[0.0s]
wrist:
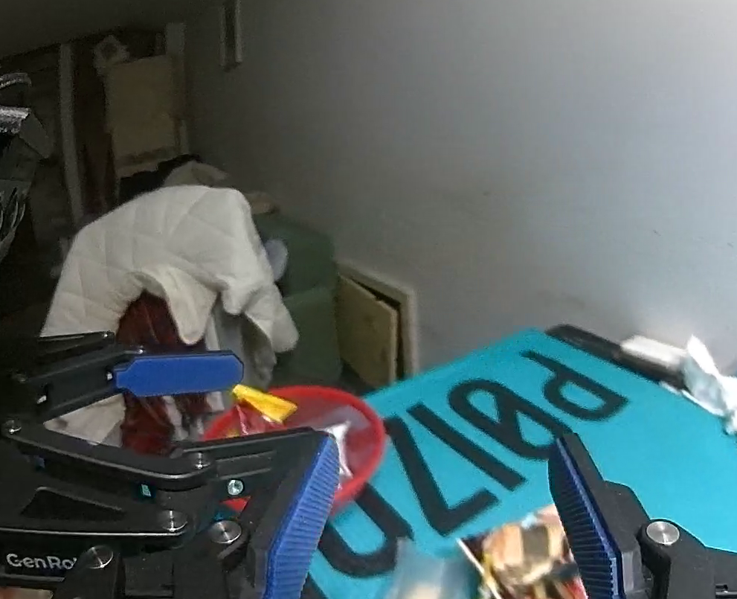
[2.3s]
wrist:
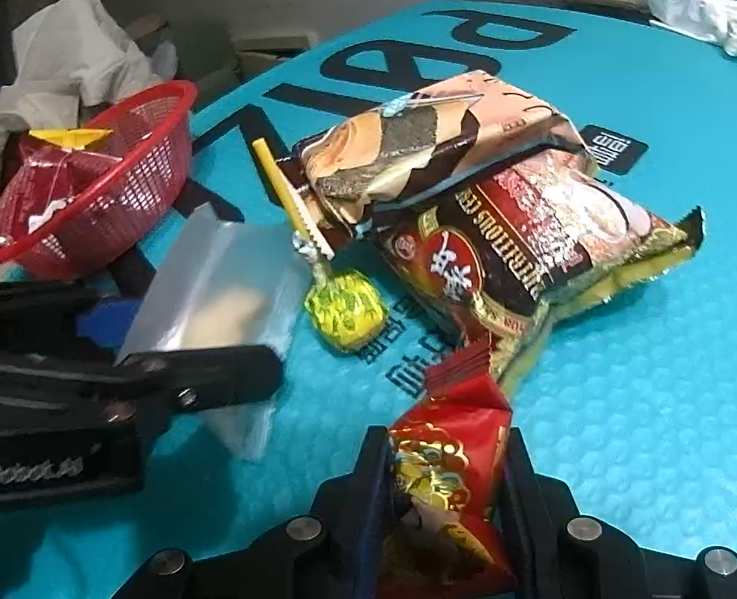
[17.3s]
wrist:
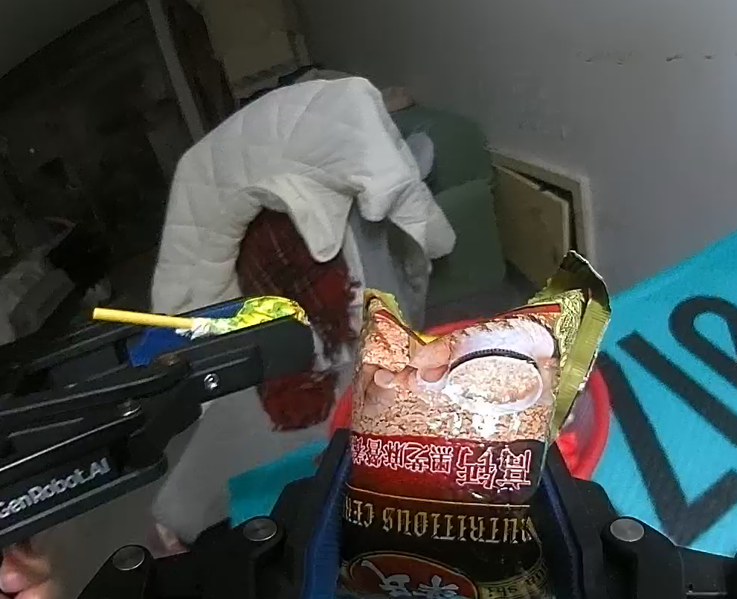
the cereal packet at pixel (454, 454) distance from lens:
0.08m
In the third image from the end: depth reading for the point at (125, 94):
2.49m
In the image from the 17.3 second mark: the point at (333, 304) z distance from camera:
0.76m
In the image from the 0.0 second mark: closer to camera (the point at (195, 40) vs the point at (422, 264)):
the point at (422, 264)
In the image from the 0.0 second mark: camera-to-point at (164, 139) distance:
2.72m
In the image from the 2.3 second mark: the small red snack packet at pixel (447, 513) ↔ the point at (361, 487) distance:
0.02m
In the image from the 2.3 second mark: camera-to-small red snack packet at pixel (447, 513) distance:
0.09m
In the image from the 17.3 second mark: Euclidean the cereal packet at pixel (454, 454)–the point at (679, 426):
0.27m
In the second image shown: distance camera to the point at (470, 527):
0.09m
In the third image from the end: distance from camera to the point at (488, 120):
0.77m
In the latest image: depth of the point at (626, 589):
0.05m
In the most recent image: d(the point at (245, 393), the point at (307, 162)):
0.47m
